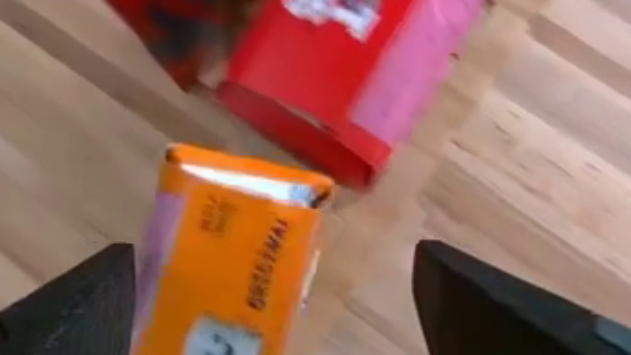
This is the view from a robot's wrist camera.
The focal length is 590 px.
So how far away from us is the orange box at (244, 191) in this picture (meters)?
The camera is 0.113 m from the orange box at (244, 191).
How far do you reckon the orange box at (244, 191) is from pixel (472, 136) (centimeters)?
Around 33.0 cm, point to point.
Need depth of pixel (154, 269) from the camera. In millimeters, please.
111 mm or so.
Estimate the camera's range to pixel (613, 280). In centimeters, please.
The camera is 41.3 cm from pixel (613, 280).
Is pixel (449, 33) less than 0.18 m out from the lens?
Yes.
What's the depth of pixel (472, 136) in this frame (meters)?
0.420 m, roughly.
